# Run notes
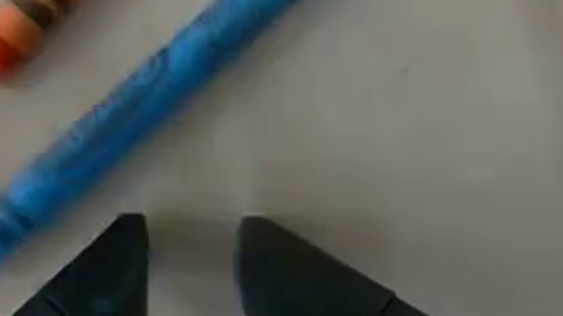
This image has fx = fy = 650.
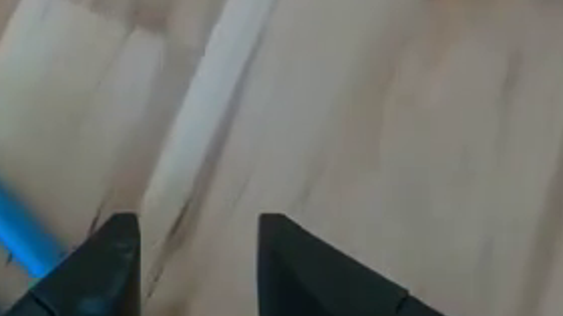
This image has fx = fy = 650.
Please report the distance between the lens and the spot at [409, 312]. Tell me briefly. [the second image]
I'd say 7.5 centimetres.

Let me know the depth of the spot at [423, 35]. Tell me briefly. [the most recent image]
I'd say 16.7 centimetres.

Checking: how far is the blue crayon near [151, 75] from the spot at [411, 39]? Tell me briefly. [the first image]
About 4.3 centimetres apart.

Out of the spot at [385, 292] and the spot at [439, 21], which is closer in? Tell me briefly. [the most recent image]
That would be the spot at [385, 292].

